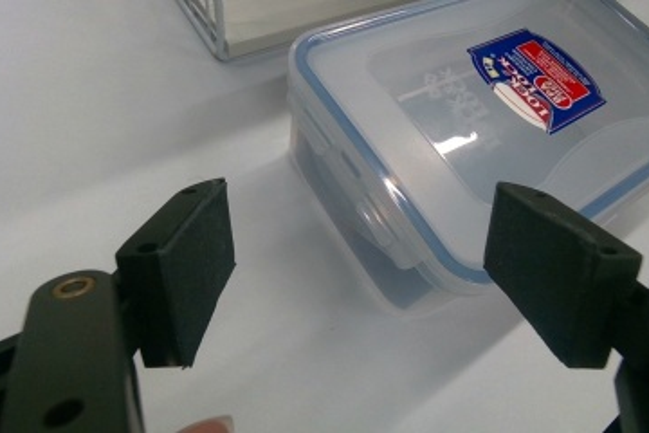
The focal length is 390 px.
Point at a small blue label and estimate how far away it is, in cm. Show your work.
Location: (536, 78)
Endpoints: (498, 40), (576, 118)
Size in the image = sqrt((576 - 498)^2 + (118 - 40)^2) = 110 px
True size ≈ 4.9 cm
Depth = focal length * true size / size in the image = 390 * 4.9 / 110 = 17.4 cm
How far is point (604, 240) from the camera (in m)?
0.07
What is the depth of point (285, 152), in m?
0.21
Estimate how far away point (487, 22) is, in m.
0.18
